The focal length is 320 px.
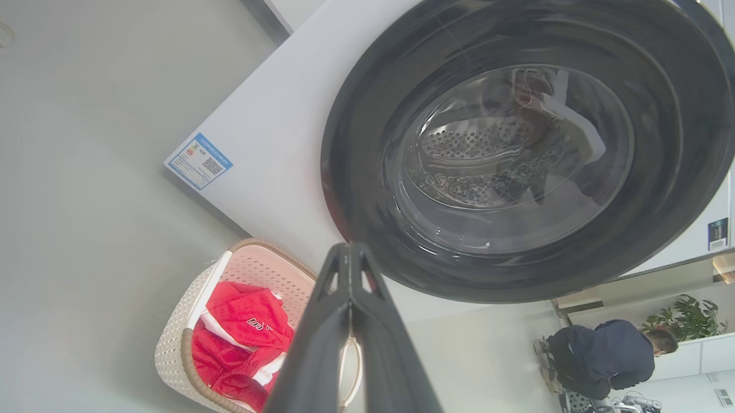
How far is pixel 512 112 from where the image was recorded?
419mm

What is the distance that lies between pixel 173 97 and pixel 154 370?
530mm

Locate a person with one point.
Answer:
(601, 363)

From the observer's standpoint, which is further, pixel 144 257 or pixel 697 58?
pixel 144 257

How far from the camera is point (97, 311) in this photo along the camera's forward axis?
0.40 metres

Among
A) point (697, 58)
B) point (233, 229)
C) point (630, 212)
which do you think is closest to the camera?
point (697, 58)

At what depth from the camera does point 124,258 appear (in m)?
0.45

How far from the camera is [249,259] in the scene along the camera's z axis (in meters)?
0.50

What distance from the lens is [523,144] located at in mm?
446

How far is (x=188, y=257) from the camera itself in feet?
1.76

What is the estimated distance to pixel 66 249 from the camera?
0.40 metres

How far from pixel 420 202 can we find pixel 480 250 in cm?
13.3

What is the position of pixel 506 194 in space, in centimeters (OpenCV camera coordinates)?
(21.5, -1.8, 49.5)

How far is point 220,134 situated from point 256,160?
0.06 m

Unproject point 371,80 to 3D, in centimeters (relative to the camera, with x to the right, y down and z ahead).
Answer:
(0.4, -14.2, 36.6)

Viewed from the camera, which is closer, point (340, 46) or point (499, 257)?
point (340, 46)

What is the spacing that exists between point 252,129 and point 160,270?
0.28 meters

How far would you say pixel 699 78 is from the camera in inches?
11.84
